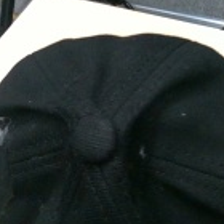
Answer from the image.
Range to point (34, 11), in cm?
58.0 cm.

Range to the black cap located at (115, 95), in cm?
13.9 cm.

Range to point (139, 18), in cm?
52.8 cm.

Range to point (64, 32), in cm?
53.9 cm.

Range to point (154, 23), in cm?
51.6 cm.

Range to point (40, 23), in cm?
56.2 cm.

